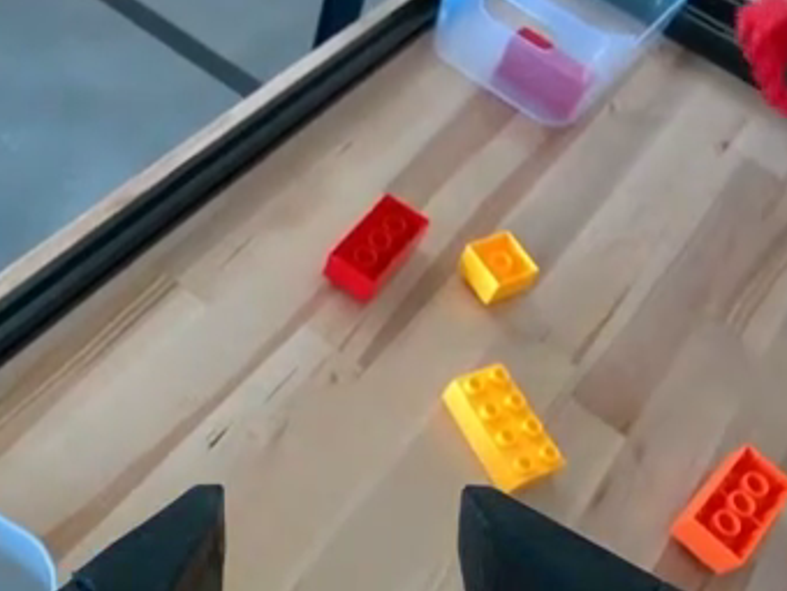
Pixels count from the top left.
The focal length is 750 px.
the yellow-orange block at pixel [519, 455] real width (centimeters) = 3.7
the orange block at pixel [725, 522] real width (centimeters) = 3.7
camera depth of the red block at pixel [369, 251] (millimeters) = 429
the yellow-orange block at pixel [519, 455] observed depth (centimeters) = 38.0
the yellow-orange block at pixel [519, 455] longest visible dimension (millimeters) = 64
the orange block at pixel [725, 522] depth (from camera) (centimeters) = 38.0
